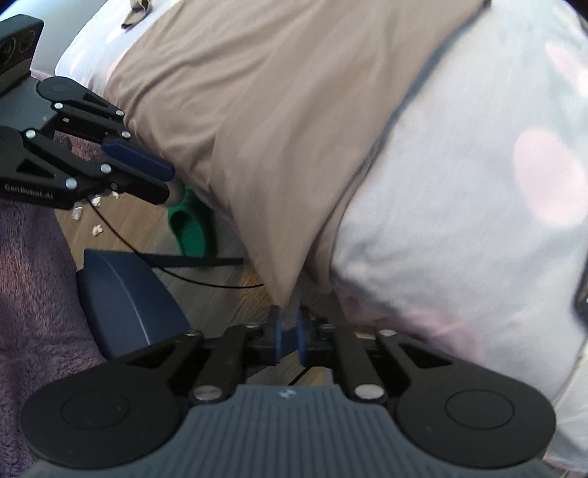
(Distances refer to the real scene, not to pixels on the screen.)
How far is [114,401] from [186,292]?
2.563 feet

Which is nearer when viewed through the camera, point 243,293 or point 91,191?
point 91,191

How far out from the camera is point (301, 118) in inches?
6.39

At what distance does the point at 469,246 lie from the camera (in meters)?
0.130

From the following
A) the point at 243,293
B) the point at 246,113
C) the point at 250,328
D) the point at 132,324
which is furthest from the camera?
the point at 243,293

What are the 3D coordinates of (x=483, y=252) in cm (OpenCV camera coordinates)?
(10.8, 0.3, 12.7)

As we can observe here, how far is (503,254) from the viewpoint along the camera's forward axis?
122 millimetres

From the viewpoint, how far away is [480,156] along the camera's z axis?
0.432 ft

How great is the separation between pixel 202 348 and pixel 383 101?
0.543ft

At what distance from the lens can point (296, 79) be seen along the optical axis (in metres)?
0.167

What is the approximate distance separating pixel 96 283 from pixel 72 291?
3.3 centimetres

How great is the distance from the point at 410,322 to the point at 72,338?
298 millimetres

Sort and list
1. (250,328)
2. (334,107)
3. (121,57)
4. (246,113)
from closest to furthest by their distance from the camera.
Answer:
(250,328), (334,107), (246,113), (121,57)

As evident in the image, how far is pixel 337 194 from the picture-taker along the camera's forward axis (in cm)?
15.2

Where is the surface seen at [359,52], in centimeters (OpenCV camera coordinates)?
(4.9, -13.8, 15.5)

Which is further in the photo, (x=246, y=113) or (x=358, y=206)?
(x=246, y=113)

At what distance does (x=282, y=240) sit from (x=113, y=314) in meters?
0.206

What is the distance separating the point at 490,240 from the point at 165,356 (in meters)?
0.165

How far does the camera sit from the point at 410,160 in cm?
14.5

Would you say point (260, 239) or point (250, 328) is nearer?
point (250, 328)

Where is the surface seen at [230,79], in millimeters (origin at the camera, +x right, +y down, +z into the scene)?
(-49, -137, 190)

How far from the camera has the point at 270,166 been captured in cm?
16.5

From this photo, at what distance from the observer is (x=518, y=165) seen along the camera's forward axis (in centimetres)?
12.2
